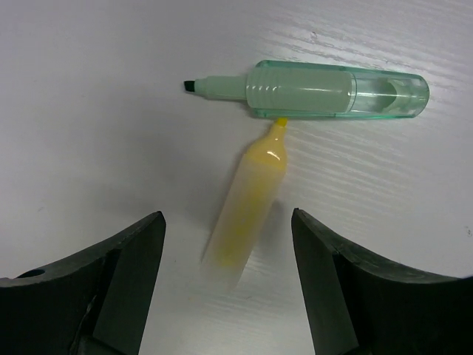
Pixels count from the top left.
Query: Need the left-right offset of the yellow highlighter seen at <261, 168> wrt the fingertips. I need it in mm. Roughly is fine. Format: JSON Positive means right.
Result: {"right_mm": 17}
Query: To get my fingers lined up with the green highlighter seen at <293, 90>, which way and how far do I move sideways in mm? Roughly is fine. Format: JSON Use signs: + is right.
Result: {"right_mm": 31}
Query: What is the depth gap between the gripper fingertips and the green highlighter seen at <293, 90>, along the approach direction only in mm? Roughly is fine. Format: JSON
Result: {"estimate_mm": 38}
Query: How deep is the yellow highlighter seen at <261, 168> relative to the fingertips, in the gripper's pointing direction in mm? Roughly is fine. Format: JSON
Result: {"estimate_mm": 19}
